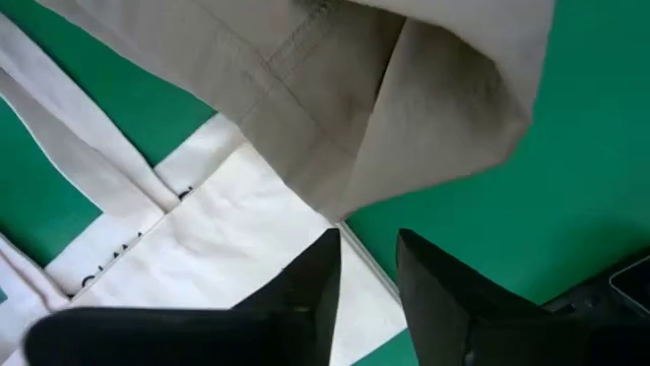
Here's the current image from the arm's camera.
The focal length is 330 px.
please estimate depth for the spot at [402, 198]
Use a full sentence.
The range from the camera to the spot at [402, 198] is 0.200 m.
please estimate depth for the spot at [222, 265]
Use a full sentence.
The range from the camera to the spot at [222, 265] is 0.219 m.
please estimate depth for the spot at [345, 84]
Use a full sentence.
The range from the camera to the spot at [345, 84] is 0.178 m.
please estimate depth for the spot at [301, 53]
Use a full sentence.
The range from the camera to the spot at [301, 53] is 0.174 m.
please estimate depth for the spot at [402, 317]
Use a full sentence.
The range from the camera to the spot at [402, 317] is 0.211 m.
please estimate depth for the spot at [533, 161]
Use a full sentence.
The range from the camera to the spot at [533, 161] is 0.188 m.
